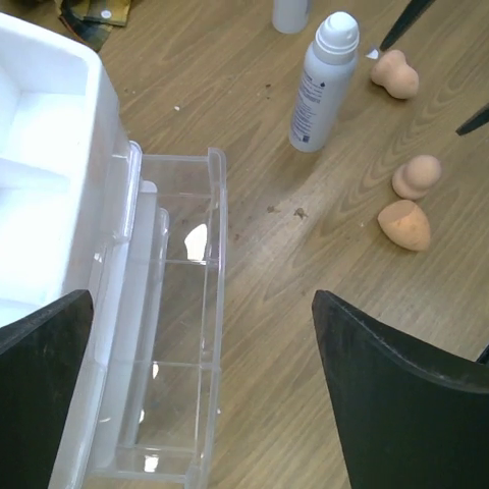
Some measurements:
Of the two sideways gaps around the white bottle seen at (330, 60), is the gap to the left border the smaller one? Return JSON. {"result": "no"}
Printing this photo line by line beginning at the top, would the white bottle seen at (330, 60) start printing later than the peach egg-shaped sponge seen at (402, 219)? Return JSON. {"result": "no"}
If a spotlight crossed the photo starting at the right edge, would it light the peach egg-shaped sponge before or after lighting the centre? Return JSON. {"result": "before"}
